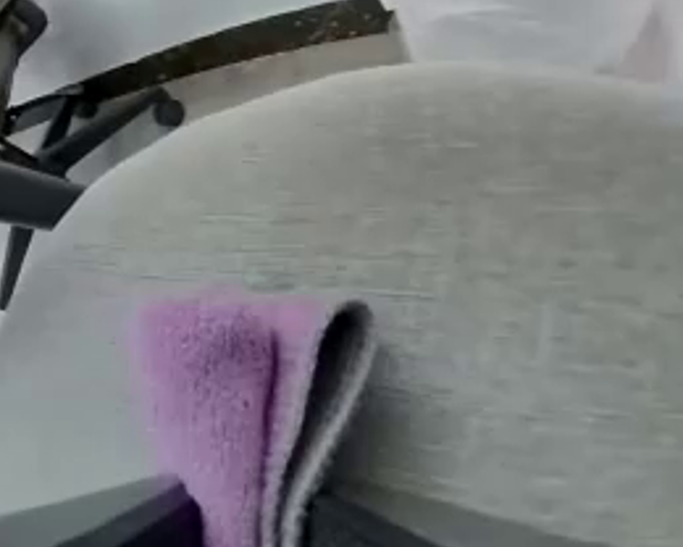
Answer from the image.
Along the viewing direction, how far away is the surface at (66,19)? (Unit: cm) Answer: Seen from the camera, the surface at (66,19) lies at a depth of 65.9 cm.
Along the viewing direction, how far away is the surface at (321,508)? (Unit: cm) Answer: Seen from the camera, the surface at (321,508) lies at a depth of 8.8 cm.
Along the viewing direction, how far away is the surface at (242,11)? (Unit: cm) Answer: Seen from the camera, the surface at (242,11) lies at a depth of 68.6 cm.
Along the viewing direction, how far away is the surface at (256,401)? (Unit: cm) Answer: Seen from the camera, the surface at (256,401) lies at a depth of 9.0 cm.
